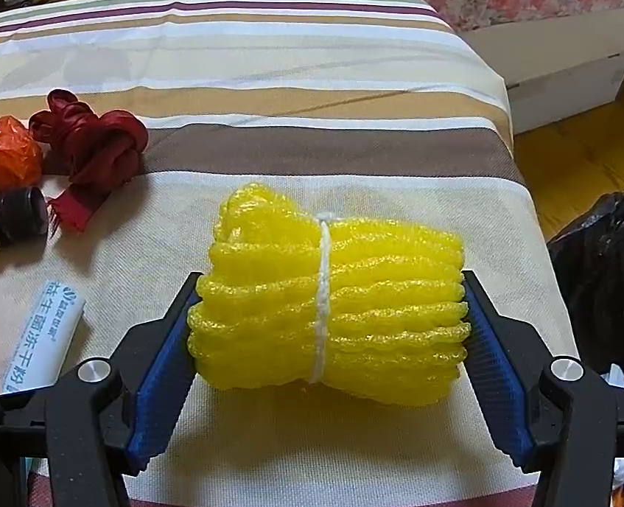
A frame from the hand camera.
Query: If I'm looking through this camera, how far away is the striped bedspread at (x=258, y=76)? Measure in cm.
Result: 21.7cm
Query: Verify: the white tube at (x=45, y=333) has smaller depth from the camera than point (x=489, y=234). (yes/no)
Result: Yes
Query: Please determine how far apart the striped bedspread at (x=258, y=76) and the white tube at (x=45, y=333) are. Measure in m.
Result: 0.160m
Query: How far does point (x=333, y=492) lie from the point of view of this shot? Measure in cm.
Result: 11.3cm
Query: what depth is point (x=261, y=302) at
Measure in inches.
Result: 3.8in
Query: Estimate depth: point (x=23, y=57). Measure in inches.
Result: 9.3in
